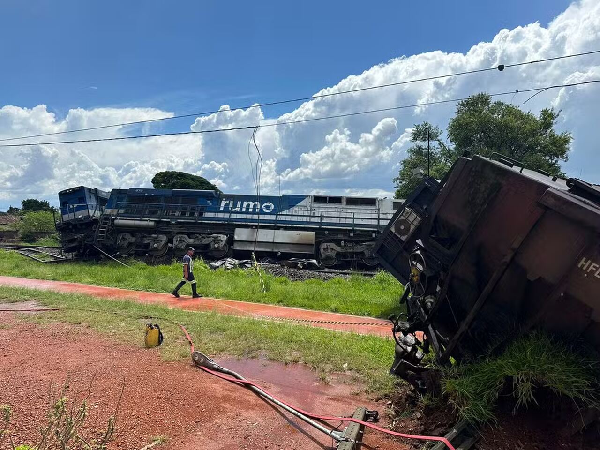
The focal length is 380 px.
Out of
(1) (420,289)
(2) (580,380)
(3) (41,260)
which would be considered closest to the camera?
(2) (580,380)

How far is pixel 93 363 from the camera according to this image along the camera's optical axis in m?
4.79

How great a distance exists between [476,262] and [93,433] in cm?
374

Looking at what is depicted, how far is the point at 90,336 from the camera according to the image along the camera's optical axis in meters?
6.03

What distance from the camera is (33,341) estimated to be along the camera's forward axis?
565 centimetres

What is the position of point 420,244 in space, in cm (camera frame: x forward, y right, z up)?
(434, 138, -22)

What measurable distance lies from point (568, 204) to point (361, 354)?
381 centimetres

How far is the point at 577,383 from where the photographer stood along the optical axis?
8.95 ft

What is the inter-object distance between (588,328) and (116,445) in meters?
3.78

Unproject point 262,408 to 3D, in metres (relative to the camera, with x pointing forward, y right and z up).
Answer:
(3.98, -0.39, -1.93)

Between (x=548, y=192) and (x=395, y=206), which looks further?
(x=395, y=206)

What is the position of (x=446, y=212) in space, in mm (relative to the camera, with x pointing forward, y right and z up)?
(4328, 1668, 147)

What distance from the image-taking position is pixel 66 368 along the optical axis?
4543mm

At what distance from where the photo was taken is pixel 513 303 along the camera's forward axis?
10.9 ft

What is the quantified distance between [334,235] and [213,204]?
707 cm

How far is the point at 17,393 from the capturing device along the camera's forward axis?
3.77m

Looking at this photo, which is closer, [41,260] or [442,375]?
[442,375]

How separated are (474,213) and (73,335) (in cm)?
611

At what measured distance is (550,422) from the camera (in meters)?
2.97

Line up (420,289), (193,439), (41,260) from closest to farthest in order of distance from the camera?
(193,439), (420,289), (41,260)

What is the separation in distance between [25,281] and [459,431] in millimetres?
15706

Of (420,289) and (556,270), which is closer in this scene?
(556,270)

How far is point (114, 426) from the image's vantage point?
3.21 metres
